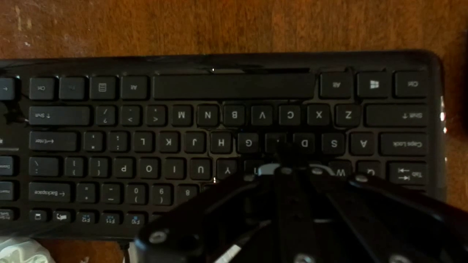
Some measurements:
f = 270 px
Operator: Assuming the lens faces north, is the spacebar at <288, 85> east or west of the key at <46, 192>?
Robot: east
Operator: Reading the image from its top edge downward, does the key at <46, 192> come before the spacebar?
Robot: no
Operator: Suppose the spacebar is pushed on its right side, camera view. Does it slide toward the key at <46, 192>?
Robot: yes
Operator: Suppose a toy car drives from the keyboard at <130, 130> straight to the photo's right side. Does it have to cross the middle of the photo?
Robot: yes
